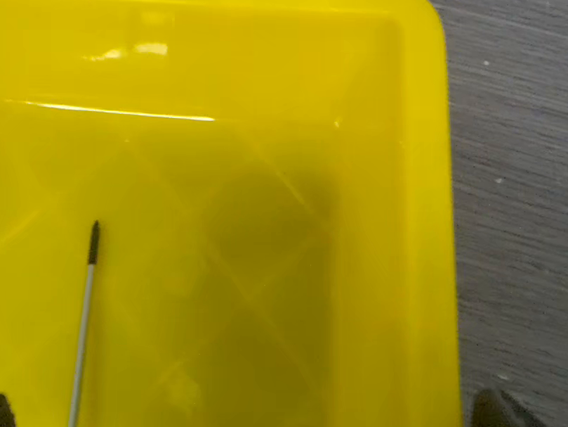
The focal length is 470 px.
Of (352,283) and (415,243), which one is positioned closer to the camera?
(415,243)

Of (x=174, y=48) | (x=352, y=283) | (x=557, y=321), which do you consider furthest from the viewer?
(x=557, y=321)

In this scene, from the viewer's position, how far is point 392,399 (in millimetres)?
114

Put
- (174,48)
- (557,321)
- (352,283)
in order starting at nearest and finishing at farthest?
(174,48) < (352,283) < (557,321)

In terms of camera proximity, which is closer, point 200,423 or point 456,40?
point 200,423

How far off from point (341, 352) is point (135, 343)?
67mm

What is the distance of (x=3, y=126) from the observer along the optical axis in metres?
0.164

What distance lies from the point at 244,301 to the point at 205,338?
1.7cm

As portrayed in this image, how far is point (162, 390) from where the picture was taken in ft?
0.518

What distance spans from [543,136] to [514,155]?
0.015 metres

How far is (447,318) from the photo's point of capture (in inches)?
4.17

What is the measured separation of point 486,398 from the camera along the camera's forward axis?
99mm

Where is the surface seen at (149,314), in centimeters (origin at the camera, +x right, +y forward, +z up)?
(-4.5, 16.1, -3.0)

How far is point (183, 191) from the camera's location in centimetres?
16.7

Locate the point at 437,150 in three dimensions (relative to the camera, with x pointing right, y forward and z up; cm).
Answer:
(3.5, 11.2, 1.4)

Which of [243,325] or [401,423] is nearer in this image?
[401,423]

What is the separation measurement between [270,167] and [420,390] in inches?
3.51

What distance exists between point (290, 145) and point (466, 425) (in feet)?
0.333

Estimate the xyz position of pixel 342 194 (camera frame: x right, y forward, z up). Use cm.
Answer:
(2.0, 16.7, 0.7)

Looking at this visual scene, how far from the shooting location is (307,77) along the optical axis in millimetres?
146

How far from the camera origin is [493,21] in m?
0.195

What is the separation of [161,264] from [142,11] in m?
0.080

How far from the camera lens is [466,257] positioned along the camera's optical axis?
17.6 cm
